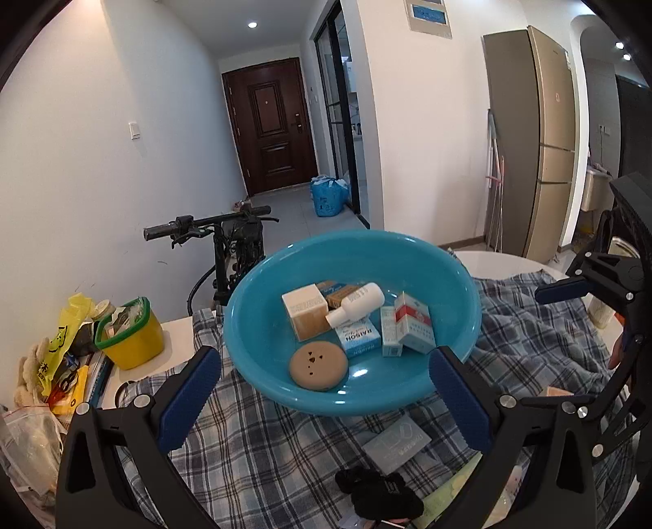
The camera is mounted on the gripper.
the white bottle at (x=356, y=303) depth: 36cm.
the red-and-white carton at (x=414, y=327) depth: 32cm.
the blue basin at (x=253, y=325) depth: 35cm.
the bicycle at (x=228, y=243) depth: 75cm.
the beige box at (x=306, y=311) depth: 36cm.
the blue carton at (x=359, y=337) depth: 35cm.
